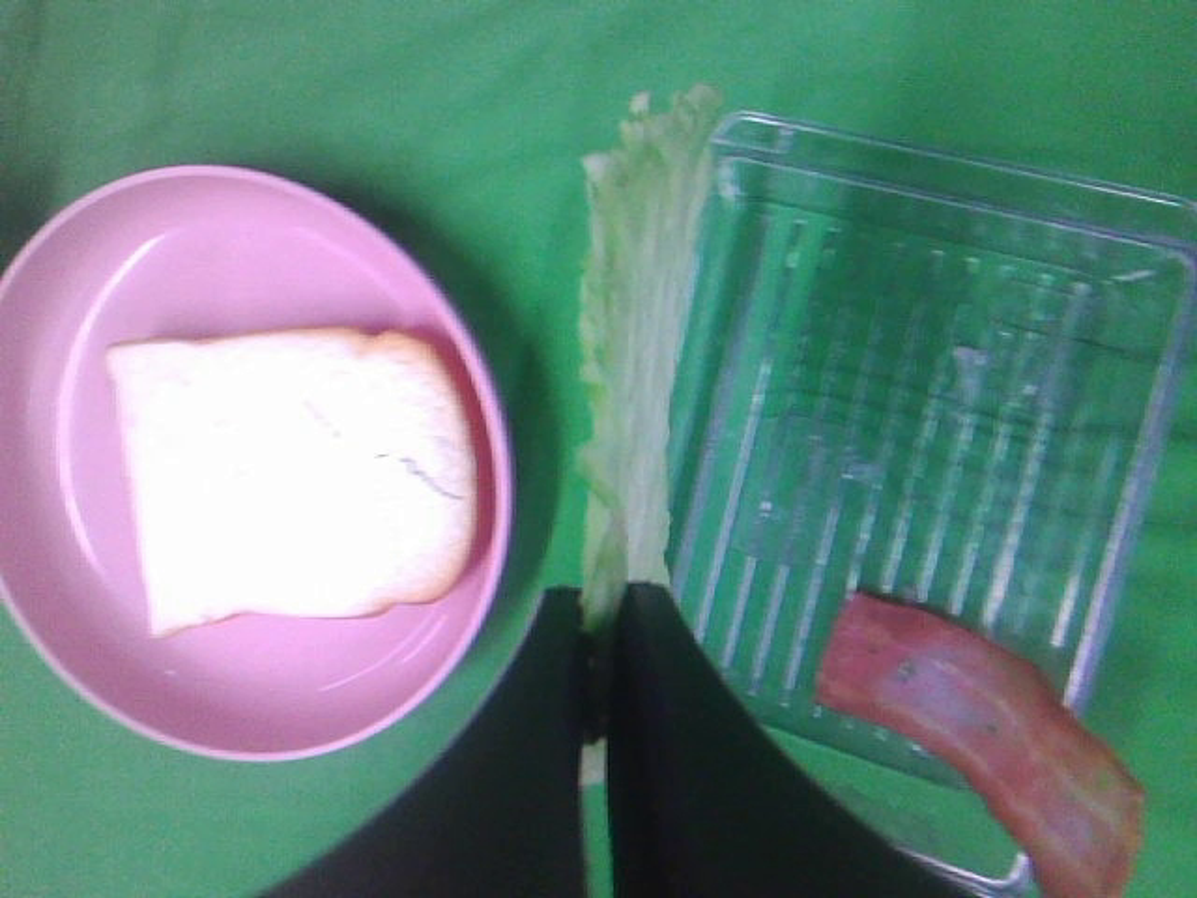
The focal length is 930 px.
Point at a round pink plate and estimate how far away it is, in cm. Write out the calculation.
Location: (193, 251)
Endpoints: (256, 173), (256, 758)
Size in pixels = 758 - 173 = 585 px
Real size ≈ 20.1 cm
Depth = focal length × real size / size in pixels = 930 × 20.1 / 585 = 32.0 cm
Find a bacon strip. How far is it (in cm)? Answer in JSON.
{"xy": [900, 668], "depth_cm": 30.3}
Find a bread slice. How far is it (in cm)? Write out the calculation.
Location: (302, 466)
Endpoints: (283, 332), (311, 617)
Size in pixels = √((311 - 283)² + (617 - 332)²) = 286 px
Real size ≈ 9.9 cm
Depth = focal length × real size / size in pixels = 930 × 9.9 / 286 = 32.2 cm
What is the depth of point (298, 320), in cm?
33.3
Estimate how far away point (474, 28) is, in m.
0.32
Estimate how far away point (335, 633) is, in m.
0.34
